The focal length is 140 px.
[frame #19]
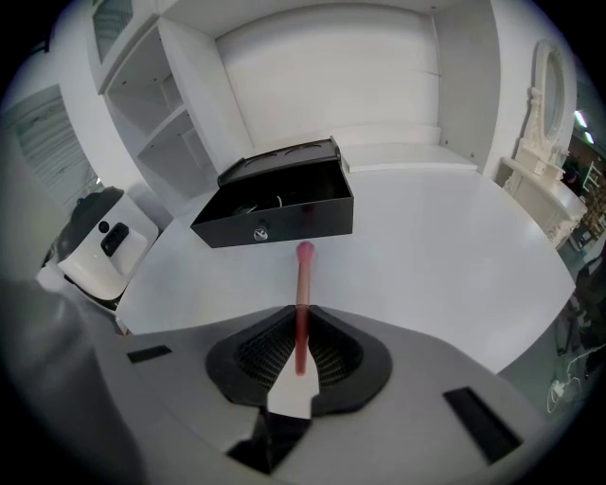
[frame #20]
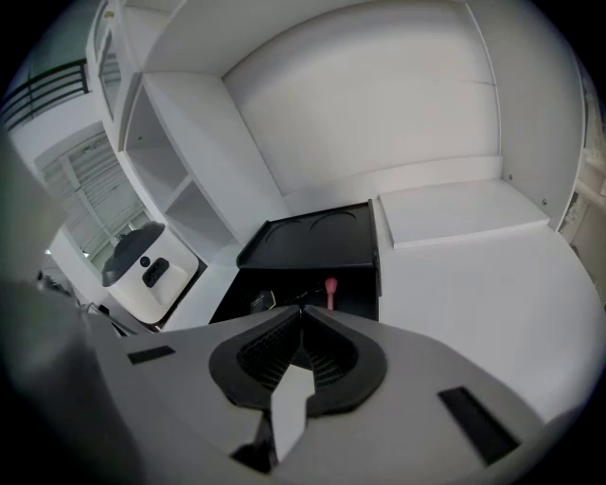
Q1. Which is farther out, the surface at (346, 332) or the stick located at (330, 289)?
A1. the stick located at (330, 289)

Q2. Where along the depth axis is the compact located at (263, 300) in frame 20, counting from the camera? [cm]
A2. around 22.9 cm

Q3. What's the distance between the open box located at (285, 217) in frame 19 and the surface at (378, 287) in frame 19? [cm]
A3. around 12.8 cm

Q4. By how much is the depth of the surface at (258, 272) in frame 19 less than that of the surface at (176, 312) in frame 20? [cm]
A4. 16.4 cm

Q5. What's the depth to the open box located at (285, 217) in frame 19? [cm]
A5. around 17.0 cm

